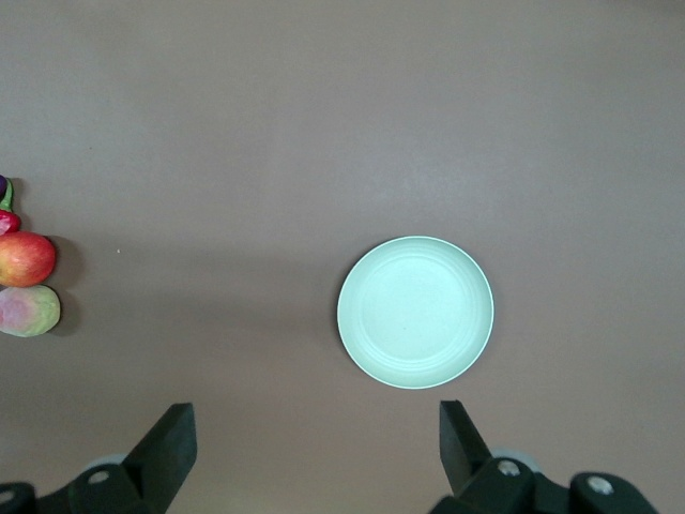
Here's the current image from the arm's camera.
The camera is separated from point <656, 203> by 0.60 metres.
Point <232, 384> lies at roughly 0.63 metres from the camera.
In camera coordinates, point <231, 27> has a depth of 0.58 metres.
Point <656, 203> lies at a distance from point <510, 423> of about 0.39 metres.
